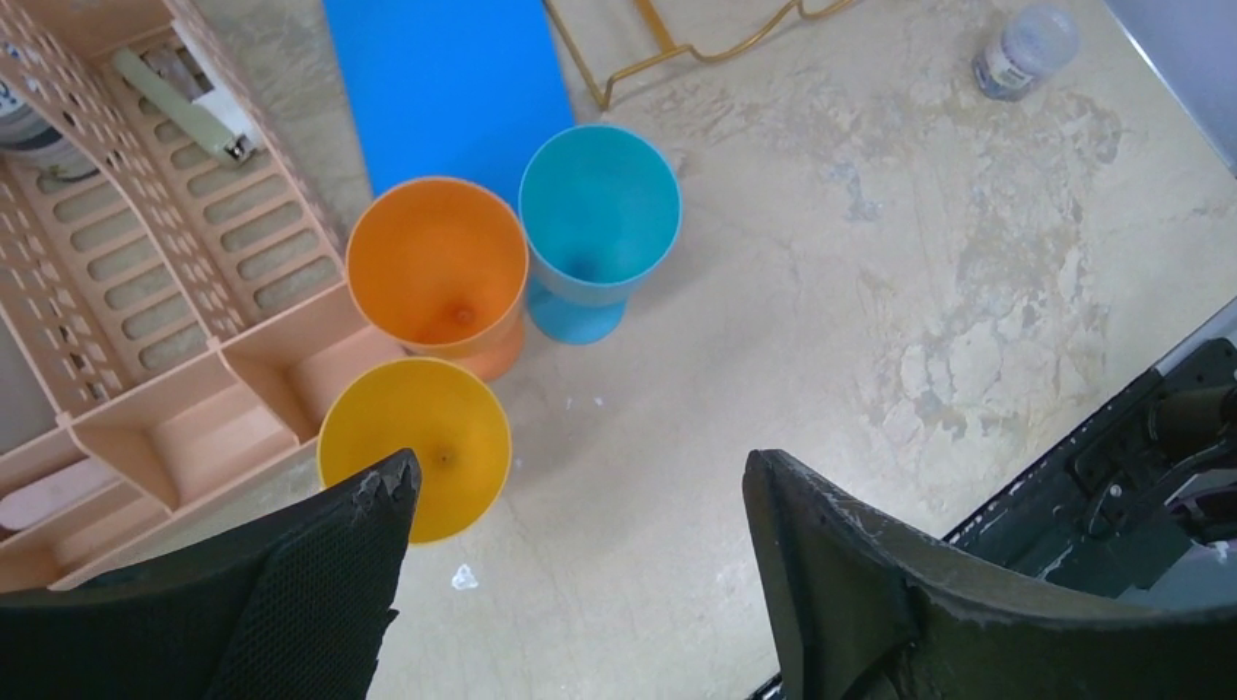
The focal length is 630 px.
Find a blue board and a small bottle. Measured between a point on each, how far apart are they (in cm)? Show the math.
Blue board: pixel (448, 64), depth ~ 47.3 cm
Small bottle: pixel (1033, 47), depth ~ 51.6 cm
Gap in the image plane ~ 47.5 cm
Depth gap = 51.6 - 47.3 = 4.3 cm
Distance = sqrt(gap in the image plane**2 + depth gap**2) = sqrt(47.5**2 + 4.3**2) = 47.7 cm
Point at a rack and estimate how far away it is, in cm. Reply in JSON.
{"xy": [216, 360], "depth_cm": 35.3}
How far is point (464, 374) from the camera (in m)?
0.28
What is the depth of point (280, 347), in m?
0.39
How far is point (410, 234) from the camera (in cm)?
32.1
